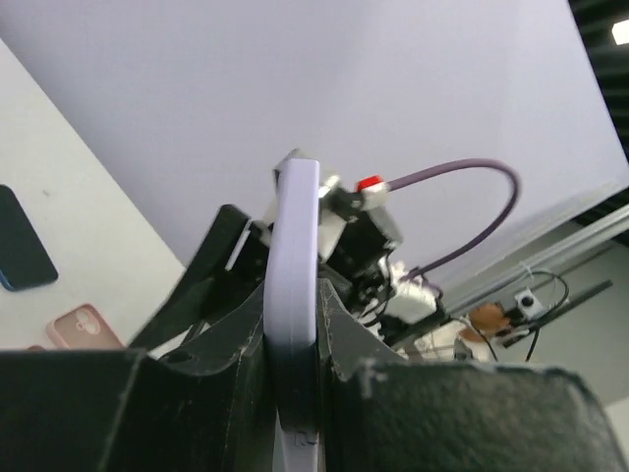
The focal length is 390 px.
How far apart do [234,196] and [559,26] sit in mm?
728

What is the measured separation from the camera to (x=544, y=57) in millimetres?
763

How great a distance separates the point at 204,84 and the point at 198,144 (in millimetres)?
116

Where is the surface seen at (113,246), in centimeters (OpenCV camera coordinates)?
(-33.4, 1.0, 64.4)

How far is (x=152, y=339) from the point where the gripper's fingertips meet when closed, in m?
0.159

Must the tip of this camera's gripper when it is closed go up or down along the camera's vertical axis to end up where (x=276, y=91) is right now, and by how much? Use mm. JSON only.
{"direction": "up", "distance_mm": 308}

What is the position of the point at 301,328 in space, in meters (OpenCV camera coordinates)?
(-0.003, 0.020, 0.088)

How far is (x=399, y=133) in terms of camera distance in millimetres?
795

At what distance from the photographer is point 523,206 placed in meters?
0.856

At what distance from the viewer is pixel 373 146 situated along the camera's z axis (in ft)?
2.625

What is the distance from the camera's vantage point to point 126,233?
696 millimetres

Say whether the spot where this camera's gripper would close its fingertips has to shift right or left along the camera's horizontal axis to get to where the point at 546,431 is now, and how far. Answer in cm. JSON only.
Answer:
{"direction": "right", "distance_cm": 2.3}

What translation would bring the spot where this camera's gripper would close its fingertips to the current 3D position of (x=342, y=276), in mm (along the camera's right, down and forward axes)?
(32, 15, 197)

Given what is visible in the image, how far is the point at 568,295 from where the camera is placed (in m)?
0.704

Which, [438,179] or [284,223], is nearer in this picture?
[284,223]

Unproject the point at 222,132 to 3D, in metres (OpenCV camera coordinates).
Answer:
(-0.180, -0.217, 0.774)

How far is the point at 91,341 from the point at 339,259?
14.49 inches

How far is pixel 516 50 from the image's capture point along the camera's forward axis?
0.757 meters

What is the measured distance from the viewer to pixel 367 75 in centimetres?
75.8

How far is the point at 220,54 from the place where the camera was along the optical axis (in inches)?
28.81

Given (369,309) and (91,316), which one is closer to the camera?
(369,309)

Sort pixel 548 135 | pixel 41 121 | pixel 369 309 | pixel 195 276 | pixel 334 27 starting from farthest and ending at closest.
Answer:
1. pixel 548 135
2. pixel 334 27
3. pixel 41 121
4. pixel 369 309
5. pixel 195 276

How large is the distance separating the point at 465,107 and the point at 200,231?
2.010ft

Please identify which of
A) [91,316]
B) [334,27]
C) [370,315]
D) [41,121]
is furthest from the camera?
[334,27]

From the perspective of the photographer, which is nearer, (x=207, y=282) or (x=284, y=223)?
(x=284, y=223)

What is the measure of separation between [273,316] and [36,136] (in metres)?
0.718

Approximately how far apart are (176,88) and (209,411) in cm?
80.5
